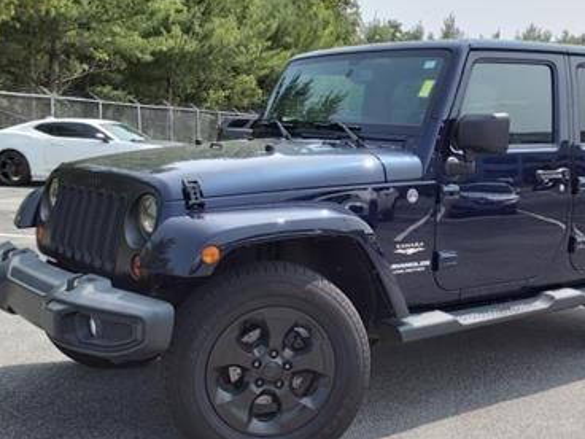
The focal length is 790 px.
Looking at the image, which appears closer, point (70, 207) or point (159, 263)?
point (159, 263)

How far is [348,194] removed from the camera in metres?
3.59

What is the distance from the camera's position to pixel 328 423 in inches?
133

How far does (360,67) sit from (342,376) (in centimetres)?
188

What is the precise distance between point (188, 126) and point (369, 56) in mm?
22426

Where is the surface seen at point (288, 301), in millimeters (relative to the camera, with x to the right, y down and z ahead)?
(-15, 340, 3289)

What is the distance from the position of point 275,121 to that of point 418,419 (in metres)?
1.89

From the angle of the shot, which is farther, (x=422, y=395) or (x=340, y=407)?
(x=422, y=395)

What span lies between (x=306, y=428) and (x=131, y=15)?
21.2 meters

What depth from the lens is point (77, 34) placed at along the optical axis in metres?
21.9

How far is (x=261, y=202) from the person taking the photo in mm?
3375

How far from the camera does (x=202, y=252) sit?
3.11 metres

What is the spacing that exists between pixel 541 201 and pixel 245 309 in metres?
1.94

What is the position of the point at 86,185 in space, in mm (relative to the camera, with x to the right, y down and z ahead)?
(-952, -158, 3750)

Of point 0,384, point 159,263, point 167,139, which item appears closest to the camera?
point 159,263

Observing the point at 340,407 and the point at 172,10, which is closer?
the point at 340,407

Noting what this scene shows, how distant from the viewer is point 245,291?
10.6ft

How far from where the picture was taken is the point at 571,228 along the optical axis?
449 centimetres

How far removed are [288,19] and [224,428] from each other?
35.7 metres

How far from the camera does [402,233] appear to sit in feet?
12.4

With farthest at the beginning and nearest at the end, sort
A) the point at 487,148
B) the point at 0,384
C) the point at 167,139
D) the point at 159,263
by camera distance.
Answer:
1. the point at 167,139
2. the point at 0,384
3. the point at 487,148
4. the point at 159,263

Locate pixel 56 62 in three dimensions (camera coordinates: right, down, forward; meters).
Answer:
(-6.81, -4.53, 23.47)

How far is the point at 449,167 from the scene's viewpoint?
12.6ft
